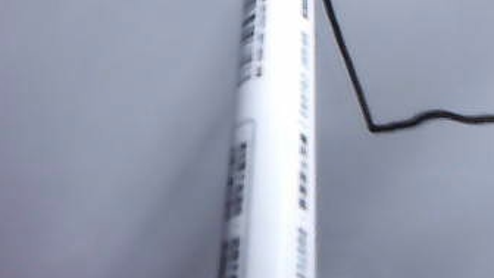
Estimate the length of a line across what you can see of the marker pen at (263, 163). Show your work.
Real size: about 1.4 cm
Opposite edges: (229, 160), (315, 169)
Size in pixels = sqrt((315 - 229)^2 + (169 - 160)^2) = 86 px
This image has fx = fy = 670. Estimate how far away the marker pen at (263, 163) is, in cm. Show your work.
Distance = focal length * real size / size in pixels = 670 * 1.4 / 86 = 10.9 cm
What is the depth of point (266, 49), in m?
0.117
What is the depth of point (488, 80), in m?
0.170
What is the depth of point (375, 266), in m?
0.217
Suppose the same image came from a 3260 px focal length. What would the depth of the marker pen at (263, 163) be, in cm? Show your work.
Distance = focal length * real size / size in pixels = 3260 * 1.4 / 86 = 53.1 cm
